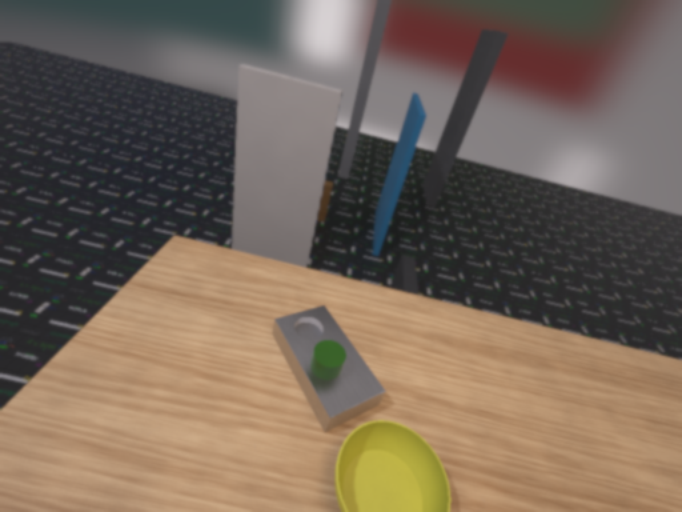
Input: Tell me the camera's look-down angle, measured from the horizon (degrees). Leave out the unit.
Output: 35
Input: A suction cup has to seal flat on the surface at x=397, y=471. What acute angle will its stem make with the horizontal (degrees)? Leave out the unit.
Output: 90
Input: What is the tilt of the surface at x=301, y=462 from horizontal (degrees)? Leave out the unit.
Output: 0
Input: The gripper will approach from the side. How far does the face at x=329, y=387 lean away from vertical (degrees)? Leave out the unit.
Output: 90
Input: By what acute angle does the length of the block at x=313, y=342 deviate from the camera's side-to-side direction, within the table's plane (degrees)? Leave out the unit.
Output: 58
